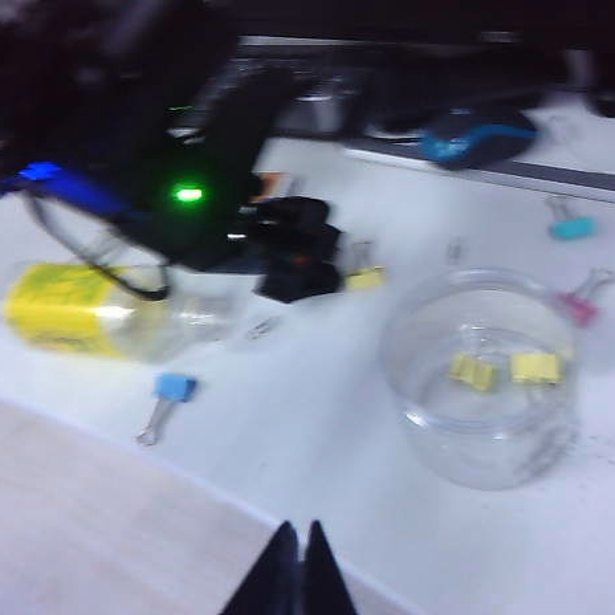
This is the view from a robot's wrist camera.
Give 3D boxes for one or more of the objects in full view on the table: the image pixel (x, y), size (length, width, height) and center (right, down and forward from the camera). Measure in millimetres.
- clear plastic bowl: [506, 436]; [97, 97, 63]; [92, 38, 319] mm

